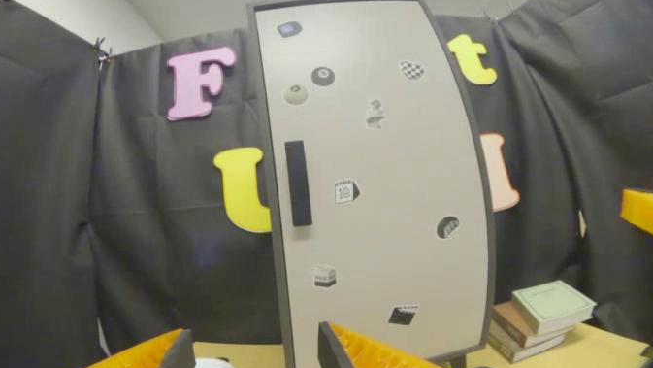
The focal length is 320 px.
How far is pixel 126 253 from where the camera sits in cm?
93.9

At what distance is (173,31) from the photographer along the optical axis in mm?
2490

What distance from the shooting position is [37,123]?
70.2cm

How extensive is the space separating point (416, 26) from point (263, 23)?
321 millimetres

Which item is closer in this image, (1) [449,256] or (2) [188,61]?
(1) [449,256]

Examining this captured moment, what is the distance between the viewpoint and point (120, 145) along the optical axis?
3.278 ft

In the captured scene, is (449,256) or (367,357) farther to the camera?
(449,256)

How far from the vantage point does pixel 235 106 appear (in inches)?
43.22

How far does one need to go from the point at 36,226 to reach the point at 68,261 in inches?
7.58

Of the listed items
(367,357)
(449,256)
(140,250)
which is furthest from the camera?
(140,250)

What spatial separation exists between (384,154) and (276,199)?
0.199 m

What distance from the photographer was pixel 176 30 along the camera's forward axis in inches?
97.75

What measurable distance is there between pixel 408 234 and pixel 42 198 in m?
1.076

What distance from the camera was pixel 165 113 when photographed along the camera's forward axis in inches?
41.66

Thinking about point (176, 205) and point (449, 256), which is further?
point (176, 205)

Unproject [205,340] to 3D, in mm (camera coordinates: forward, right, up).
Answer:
(960, -414, -674)

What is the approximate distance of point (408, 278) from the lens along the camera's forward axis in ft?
1.569

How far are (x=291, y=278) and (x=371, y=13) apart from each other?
1.979ft

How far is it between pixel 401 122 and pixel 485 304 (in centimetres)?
39.7

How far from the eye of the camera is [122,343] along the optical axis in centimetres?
89.3

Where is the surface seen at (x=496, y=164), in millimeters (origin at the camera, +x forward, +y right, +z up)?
(1051, 650, 73)

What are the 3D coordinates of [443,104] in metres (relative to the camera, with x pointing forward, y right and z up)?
(0.519, 0.218, 0.156)

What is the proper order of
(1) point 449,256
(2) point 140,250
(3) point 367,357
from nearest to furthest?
(3) point 367,357
(1) point 449,256
(2) point 140,250
